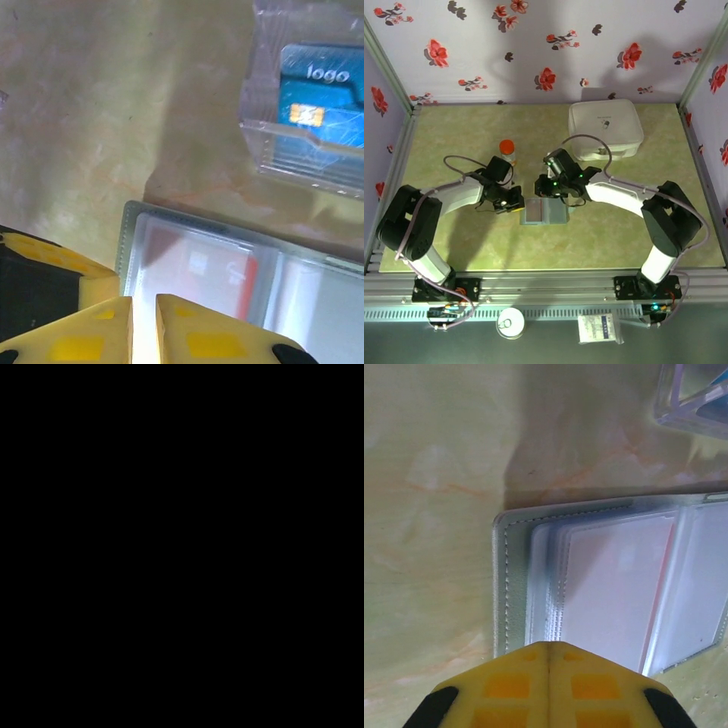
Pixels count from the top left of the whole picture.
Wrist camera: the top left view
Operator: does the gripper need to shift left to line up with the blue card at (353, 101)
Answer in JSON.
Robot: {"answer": false}
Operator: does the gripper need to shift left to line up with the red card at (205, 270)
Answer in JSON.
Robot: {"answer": false}
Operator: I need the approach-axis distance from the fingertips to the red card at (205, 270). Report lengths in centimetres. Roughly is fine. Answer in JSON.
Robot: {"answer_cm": 6}
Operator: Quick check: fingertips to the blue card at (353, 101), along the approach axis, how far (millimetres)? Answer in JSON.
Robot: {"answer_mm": 38}
